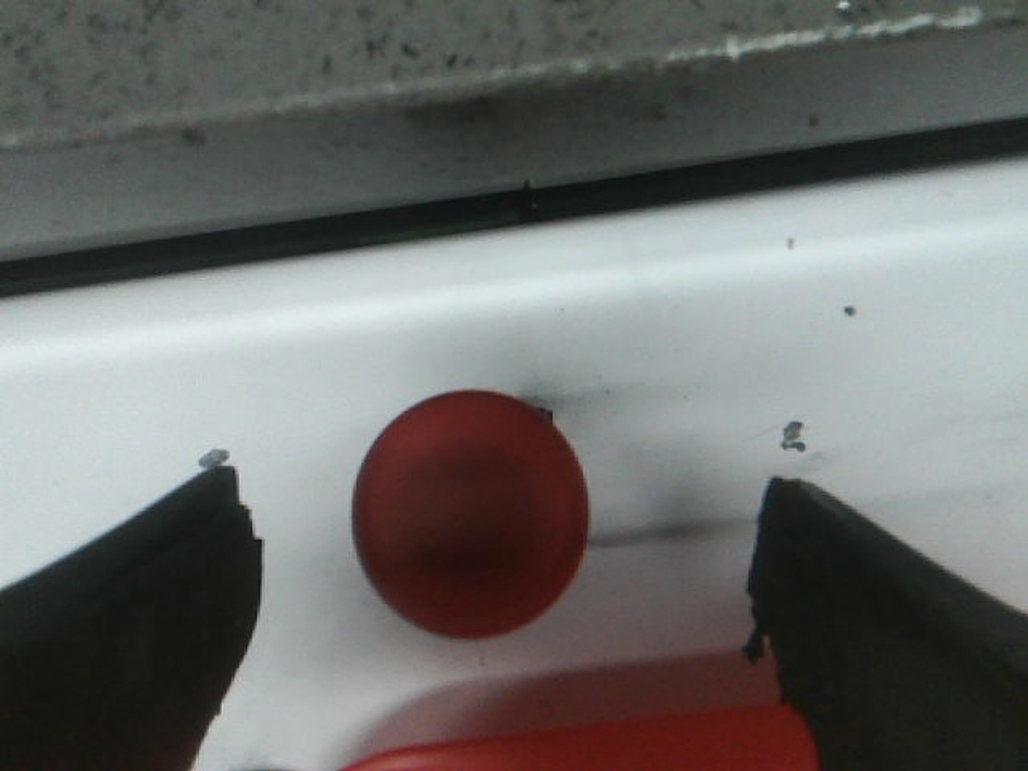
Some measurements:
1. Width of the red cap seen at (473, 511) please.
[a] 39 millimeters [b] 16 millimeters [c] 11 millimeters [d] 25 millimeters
a
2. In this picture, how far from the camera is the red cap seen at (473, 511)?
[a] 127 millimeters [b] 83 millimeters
a
